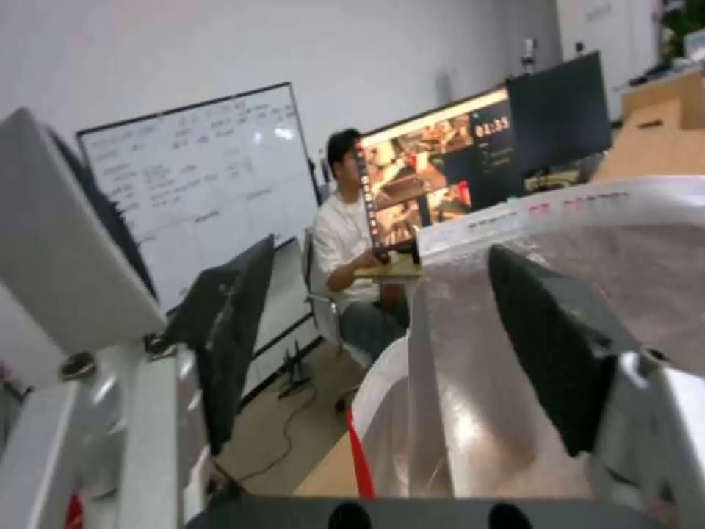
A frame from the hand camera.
**Question:** Can you tell how far the spot at column 287, row 278 is from the camera? No need to be exact.
**Answer:** ~3.3 m

**Question:** Can you tell how far the spot at column 120, row 40 is from the camera? No need to be exact.
**Answer:** ~2.4 m

**Question:** Can you tell how far the spot at column 673, row 189 is from the camera? No need to be exact.
**Answer:** ~0.3 m

**Question:** Can you tell how far the spot at column 269, row 83 is from the camera? No need to be exact.
**Answer:** ~3.1 m

**Question:** Can you tell how far the spot at column 279, row 427 is from the camera? No need to be exact.
**Answer:** ~2.6 m

**Question:** Can you tell how far the spot at column 183, row 73 is from the camera? No need to be exact.
**Answer:** ~2.6 m

